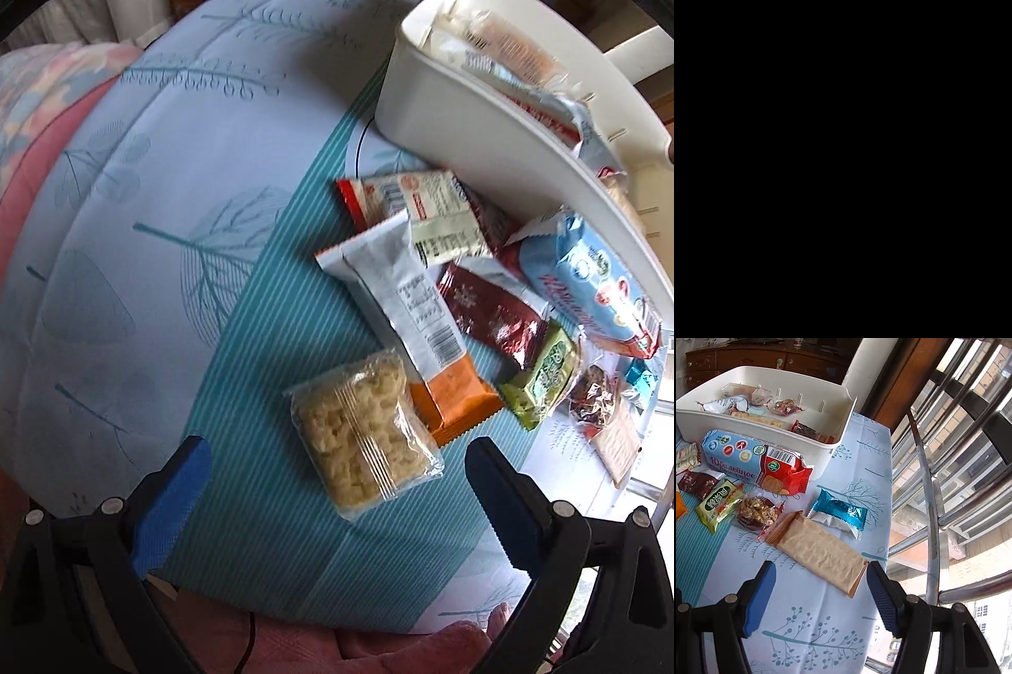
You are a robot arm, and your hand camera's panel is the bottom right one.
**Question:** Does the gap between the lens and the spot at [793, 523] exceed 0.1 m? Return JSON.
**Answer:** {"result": true}

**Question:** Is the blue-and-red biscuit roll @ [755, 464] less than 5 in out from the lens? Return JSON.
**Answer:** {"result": false}

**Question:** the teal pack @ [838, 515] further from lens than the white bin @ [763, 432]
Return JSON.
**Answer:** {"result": true}

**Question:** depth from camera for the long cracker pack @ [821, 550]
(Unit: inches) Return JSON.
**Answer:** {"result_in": 8.4}

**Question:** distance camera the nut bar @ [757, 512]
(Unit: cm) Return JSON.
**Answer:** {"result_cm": 18.9}

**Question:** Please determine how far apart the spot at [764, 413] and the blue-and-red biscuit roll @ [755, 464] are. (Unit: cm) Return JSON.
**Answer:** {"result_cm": 20.9}

